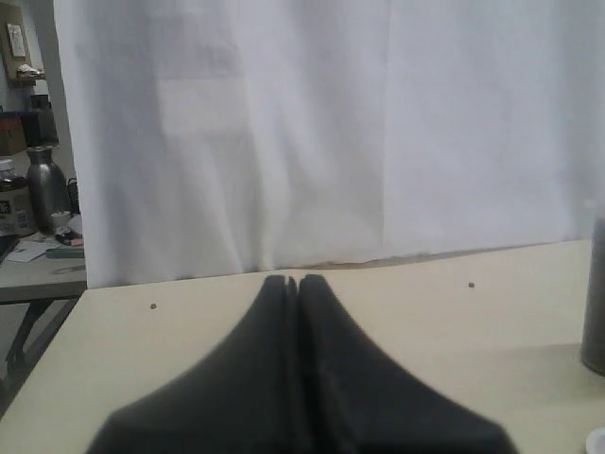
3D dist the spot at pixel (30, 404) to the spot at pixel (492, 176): 26.3 inches
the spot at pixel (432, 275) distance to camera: 27.0 inches
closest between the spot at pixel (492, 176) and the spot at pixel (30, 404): The spot at pixel (30, 404)
